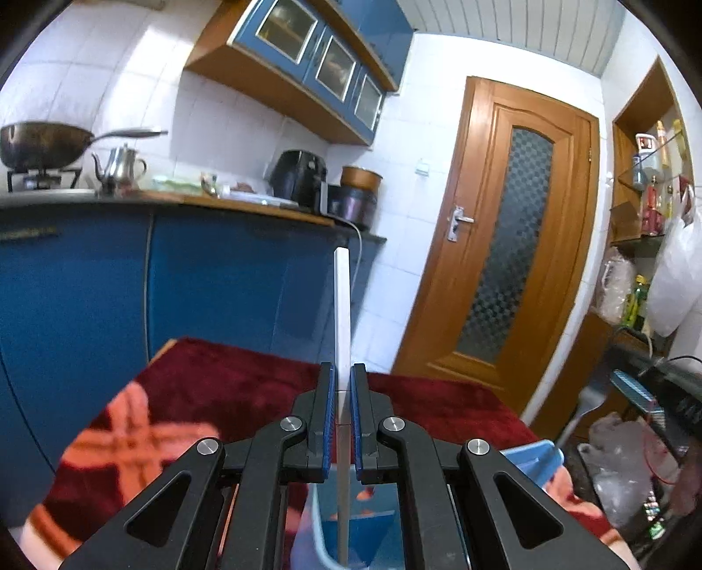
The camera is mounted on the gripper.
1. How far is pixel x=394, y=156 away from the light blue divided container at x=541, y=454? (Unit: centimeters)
~158.2 centimeters.
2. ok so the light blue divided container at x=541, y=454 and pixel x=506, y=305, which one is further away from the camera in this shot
Pixel x=506, y=305.
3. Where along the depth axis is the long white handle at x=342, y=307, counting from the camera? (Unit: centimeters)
~13.1 centimeters.
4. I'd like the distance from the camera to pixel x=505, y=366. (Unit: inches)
~49.4 inches.
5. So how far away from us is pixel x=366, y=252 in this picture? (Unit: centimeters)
~140.9 centimeters.
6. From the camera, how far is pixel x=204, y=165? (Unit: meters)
~0.913 meters.
